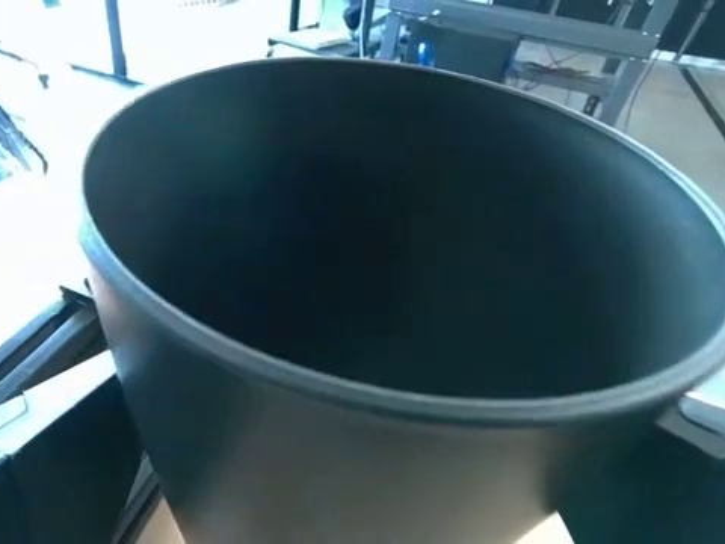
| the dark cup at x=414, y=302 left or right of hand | Right |
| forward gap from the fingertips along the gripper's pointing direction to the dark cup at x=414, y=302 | 1.9cm |
